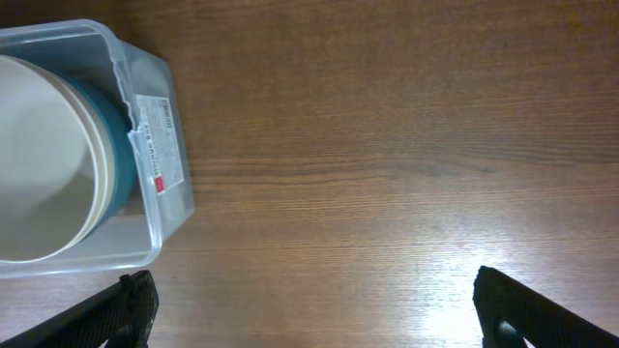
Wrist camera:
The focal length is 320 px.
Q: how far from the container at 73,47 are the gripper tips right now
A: 27.9 centimetres
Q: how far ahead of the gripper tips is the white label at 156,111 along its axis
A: 18.9 centimetres
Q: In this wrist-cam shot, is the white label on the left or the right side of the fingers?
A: left
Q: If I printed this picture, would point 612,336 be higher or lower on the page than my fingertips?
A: lower
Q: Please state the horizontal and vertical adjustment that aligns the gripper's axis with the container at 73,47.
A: 18.9 centimetres left, 5.9 centimetres up
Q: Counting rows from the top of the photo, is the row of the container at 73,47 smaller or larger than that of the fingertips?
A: smaller
